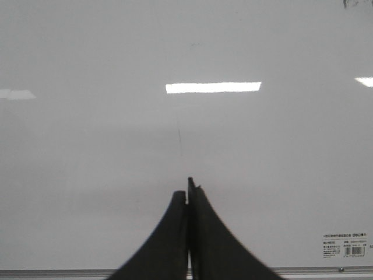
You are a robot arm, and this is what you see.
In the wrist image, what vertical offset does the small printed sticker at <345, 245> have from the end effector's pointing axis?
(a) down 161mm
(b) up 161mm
a
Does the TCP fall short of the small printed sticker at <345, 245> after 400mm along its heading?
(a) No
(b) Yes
a
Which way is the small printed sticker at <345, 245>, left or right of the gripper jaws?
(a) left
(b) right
b
